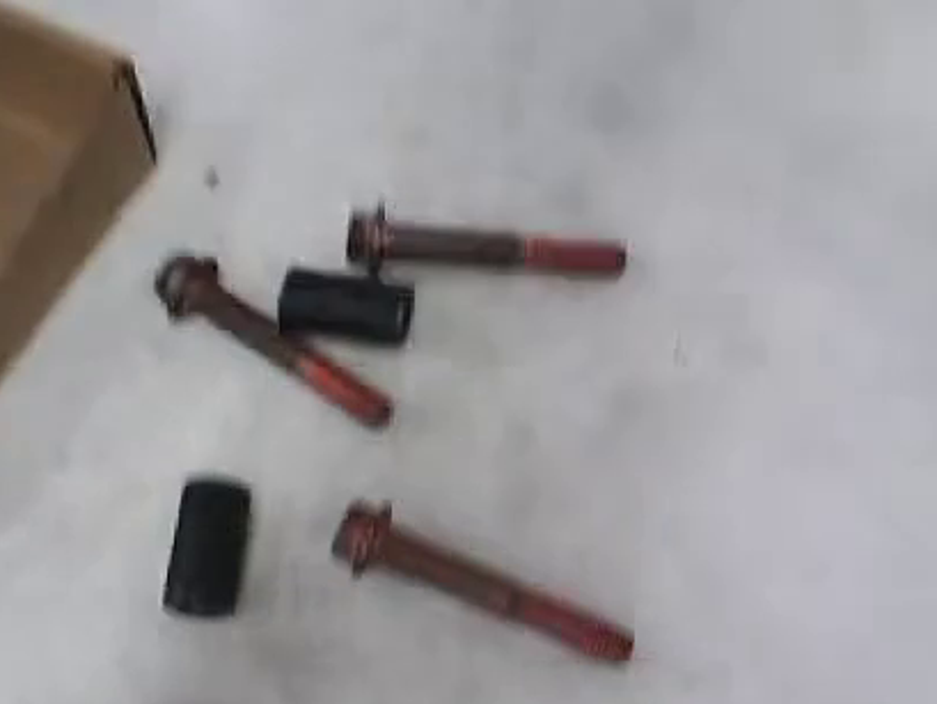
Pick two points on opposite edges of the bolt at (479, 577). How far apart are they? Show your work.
True span ≈ 7.3 cm
Edge pixels: (340, 528), (629, 631)
Span in pixels = √((629 - 340)² + (631 - 528)²) = 307 px
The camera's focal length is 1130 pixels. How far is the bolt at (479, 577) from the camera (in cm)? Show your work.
Distance = focal length × true span / span in pixels = 1130 × 7.3 / 307 = 26.9 cm
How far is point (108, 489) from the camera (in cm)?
29.9
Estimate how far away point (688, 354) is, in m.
0.293
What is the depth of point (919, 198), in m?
0.300
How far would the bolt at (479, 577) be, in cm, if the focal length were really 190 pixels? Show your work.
Distance = focal length × true span / span in pixels = 190 × 7.3 / 307 = 4.5 cm
